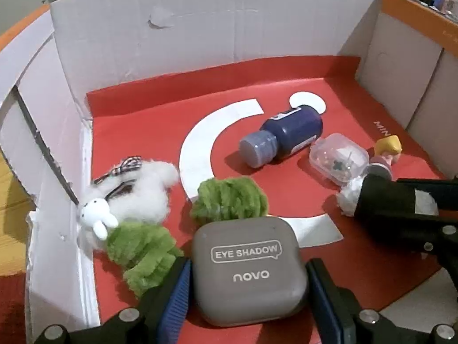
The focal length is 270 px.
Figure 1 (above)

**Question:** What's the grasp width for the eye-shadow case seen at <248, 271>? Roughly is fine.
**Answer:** I'd put it at 44 mm.

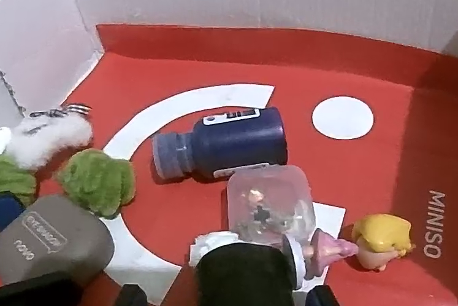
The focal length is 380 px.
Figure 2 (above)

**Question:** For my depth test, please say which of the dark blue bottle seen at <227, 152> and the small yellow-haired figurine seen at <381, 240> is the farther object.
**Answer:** The dark blue bottle.

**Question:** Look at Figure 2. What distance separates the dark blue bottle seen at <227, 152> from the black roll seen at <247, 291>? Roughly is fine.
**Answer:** Somewhere around 66 mm.

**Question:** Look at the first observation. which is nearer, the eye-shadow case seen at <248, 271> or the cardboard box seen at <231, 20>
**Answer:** the eye-shadow case

